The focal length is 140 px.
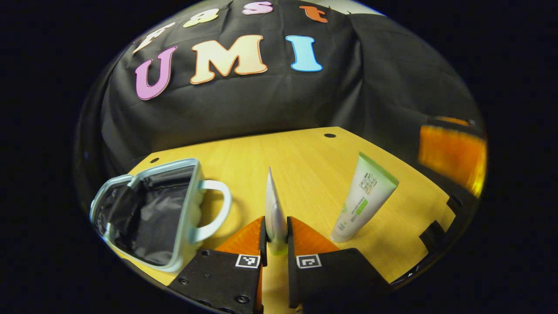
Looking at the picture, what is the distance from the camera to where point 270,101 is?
580mm

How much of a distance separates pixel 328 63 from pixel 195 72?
647 mm

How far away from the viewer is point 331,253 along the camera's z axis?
2.47 inches

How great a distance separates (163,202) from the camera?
8.97 inches

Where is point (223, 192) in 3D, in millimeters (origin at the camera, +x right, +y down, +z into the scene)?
(-91, 59, 213)

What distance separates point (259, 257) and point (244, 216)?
17.7 cm

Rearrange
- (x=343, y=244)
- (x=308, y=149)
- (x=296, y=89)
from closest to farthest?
(x=343, y=244)
(x=308, y=149)
(x=296, y=89)

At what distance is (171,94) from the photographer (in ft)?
1.408

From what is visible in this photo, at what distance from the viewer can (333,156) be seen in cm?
40.8

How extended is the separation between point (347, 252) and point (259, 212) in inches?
7.67

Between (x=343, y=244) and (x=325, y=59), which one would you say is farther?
(x=325, y=59)

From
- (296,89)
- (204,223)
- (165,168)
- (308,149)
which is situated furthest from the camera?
(296,89)

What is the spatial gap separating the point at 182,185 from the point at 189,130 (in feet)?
1.371

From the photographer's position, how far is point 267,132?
0.667m

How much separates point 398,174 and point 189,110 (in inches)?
33.12

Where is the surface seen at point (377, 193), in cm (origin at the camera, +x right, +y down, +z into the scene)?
(8.7, 3.3, 9.8)

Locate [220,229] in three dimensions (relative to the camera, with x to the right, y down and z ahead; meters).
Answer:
(-0.100, 0.132, 0.196)

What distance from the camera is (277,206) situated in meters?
0.102

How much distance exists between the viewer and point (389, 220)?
0.174 meters

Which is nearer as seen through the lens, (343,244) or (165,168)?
(343,244)

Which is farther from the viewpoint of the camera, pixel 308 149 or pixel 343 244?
pixel 308 149

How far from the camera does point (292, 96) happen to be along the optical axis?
58.7cm

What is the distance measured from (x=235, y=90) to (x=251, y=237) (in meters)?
0.617
